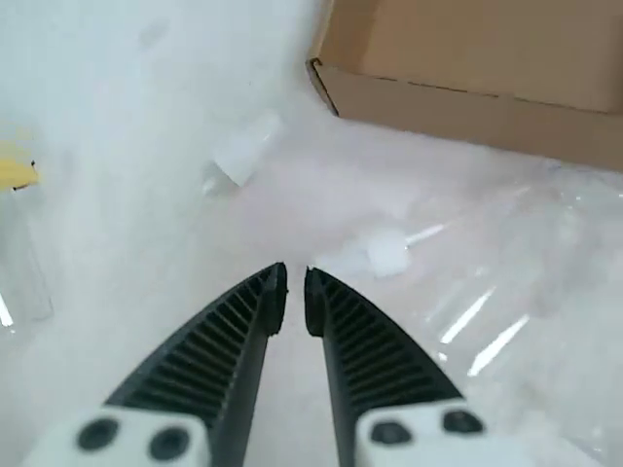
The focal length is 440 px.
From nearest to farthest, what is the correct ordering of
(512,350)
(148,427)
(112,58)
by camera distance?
(148,427), (512,350), (112,58)

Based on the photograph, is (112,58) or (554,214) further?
(112,58)

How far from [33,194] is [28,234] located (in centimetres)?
2.6

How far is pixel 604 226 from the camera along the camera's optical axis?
194 mm

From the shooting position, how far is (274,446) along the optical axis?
20.3cm

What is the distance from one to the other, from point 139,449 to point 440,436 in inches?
1.87

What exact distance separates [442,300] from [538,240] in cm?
5.1

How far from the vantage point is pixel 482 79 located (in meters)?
0.233

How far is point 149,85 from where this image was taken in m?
0.271

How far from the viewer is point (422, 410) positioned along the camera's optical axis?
0.077 meters

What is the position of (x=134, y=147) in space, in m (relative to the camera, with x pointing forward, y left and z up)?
(0.261, 0.110, 0.051)

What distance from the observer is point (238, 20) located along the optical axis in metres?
0.269

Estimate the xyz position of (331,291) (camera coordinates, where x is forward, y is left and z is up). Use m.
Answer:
(0.122, -0.003, -0.016)

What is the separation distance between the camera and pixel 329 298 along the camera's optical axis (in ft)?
0.391

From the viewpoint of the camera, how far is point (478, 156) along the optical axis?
0.215 metres

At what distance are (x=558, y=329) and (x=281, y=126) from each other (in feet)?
0.548

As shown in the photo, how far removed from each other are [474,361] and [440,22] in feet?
0.596

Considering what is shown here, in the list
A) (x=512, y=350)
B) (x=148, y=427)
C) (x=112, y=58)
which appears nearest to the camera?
(x=148, y=427)

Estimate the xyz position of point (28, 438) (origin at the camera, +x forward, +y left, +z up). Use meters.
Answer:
(0.234, 0.156, -0.110)

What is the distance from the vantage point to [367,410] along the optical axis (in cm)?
8.3

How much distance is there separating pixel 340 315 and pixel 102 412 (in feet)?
0.186

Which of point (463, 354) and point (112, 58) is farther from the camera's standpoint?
point (112, 58)

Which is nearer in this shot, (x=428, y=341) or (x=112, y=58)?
(x=428, y=341)
